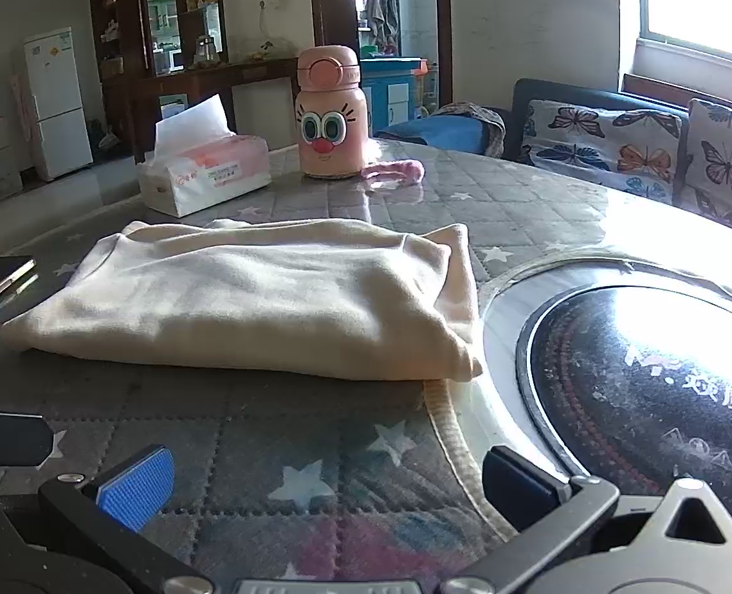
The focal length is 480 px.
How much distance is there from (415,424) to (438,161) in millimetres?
462

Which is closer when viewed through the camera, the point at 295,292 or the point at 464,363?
the point at 464,363

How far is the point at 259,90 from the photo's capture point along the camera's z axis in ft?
9.361

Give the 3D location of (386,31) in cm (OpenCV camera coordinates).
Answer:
(22.1, -231.1, 370.9)

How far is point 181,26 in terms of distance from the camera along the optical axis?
10.272ft

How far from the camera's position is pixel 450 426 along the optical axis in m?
0.201

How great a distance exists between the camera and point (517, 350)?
10.06 inches

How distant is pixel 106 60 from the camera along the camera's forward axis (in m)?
3.862

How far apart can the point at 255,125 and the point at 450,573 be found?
127.56 inches

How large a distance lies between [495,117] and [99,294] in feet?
5.604

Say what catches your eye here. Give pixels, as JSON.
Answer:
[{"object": "round black glass inset", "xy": [682, 391]}]

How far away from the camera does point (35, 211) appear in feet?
9.946

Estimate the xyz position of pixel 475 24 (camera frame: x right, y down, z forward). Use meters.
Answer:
(0.511, -1.238, 1.876)

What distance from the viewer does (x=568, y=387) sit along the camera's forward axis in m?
0.228

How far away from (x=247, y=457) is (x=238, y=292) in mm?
98

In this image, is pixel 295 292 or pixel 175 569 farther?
pixel 295 292

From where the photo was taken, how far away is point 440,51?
6.732ft

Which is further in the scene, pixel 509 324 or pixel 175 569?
pixel 509 324
